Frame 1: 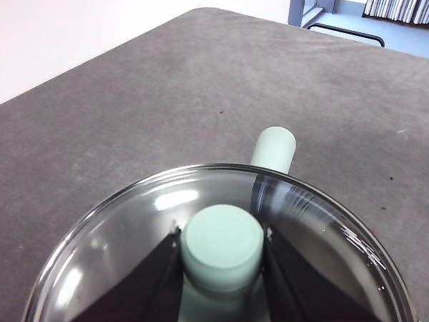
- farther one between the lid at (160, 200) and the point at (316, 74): point at (316, 74)
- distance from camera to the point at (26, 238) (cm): 32.8
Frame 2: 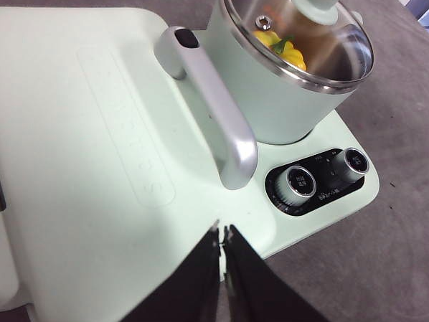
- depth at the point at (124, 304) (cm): 18.4
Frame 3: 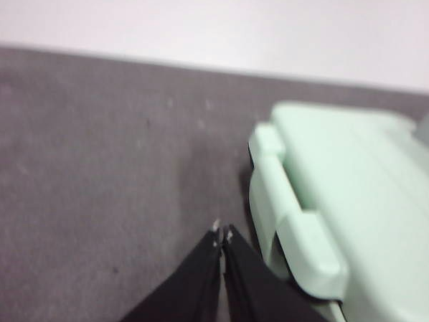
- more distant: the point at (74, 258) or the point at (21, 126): point at (21, 126)
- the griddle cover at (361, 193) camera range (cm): 22.5
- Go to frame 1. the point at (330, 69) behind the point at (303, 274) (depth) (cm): 49.9
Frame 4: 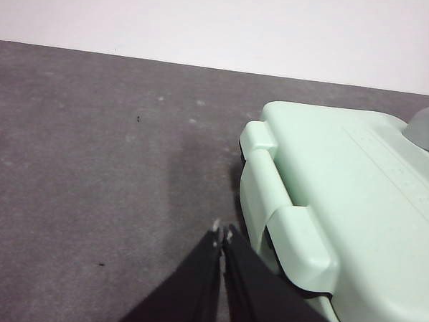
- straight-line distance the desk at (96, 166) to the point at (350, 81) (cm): 63.3
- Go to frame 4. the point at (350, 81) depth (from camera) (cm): 75.4
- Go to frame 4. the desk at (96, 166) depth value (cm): 34.3
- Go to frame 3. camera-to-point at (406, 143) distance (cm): 30.4
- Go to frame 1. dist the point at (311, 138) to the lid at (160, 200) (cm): 31.2
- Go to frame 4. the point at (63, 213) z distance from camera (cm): 28.1
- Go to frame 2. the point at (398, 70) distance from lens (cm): 63.1
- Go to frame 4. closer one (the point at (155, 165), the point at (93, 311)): point at (93, 311)
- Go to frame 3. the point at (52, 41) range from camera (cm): 64.7
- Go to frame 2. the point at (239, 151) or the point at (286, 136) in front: point at (239, 151)
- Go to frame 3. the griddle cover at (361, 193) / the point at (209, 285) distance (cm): 17.1
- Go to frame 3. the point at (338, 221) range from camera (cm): 19.9
